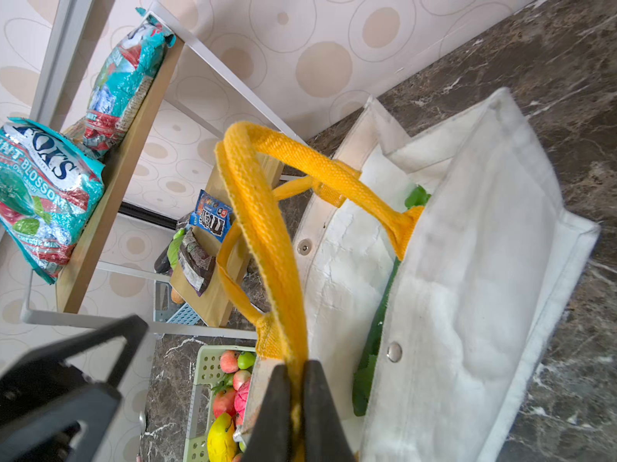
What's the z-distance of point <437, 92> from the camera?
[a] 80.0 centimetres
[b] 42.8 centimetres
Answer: b
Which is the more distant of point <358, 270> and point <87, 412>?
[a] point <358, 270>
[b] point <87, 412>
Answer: a
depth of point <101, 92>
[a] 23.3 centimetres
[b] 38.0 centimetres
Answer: a
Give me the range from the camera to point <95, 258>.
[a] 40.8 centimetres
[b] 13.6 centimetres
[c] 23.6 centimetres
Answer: c
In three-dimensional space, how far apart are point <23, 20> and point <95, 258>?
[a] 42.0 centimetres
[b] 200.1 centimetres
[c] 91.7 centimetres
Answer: a
